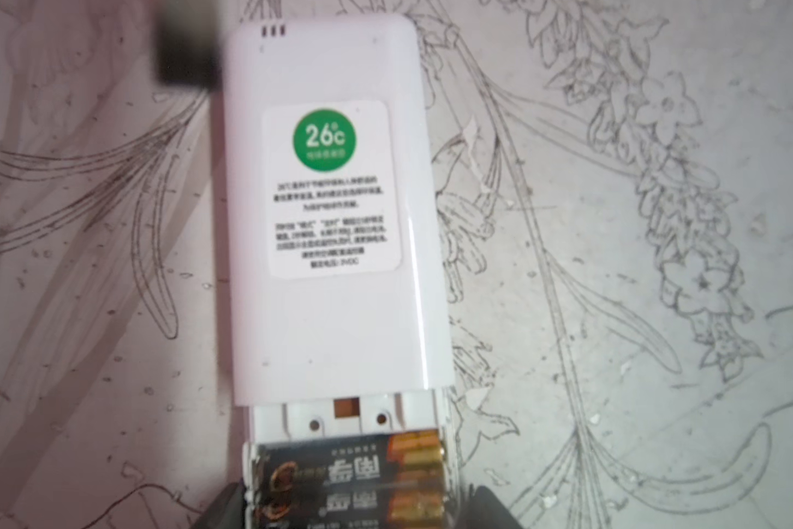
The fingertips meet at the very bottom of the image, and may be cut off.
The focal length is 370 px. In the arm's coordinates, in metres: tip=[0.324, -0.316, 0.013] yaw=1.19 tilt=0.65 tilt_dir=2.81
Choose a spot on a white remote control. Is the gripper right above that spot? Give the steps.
White remote control: pixel (334, 205)
Spot straight below the gripper: (352, 511)
Gap right in the image ≈ -0.004 m
Gap up in the image ≈ 0.072 m
Image right, in the arm's axes = (cos(yaw), sin(yaw)) = (cos(1.19), sin(1.19)) = (0.372, 0.928)
Image up, in the arm's axes = (-sin(yaw), cos(yaw)) = (-0.928, 0.372)
Move = gap right × image right + gap up × image up = -0.004 × (0.372, 0.928) + 0.072 × (-0.928, 0.372) = (-0.068, 0.023) m
New position = tip + move = (0.324, -0.316) + (-0.068, 0.023) = (0.256, -0.293) m
Distance to move = √((-0.068)² + 0.023²) = 0.072 m
Lined up (within 0.02 m)? 0.072 ≥ 0.02, so no
